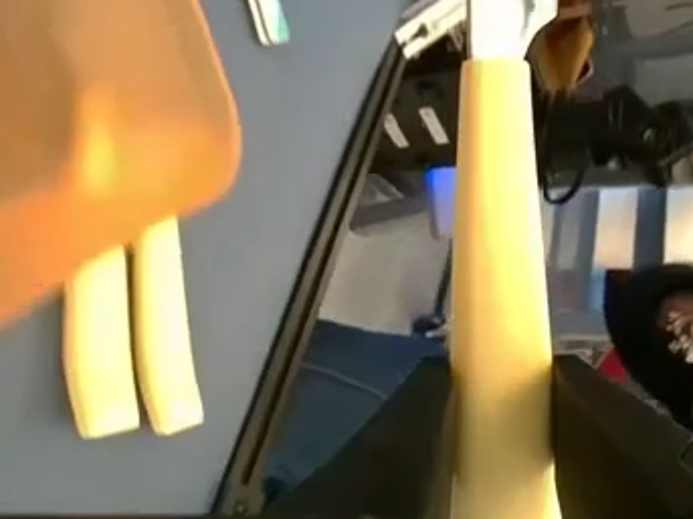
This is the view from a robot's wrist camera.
Relative to the camera, point <265, 451> sits at a depth of 29.9 cm.
Comparing point <243, 211> and point <168, 410>, the more distant object is point <243, 211>.
Point <166, 346> has a depth from the camera of 24.7 cm.
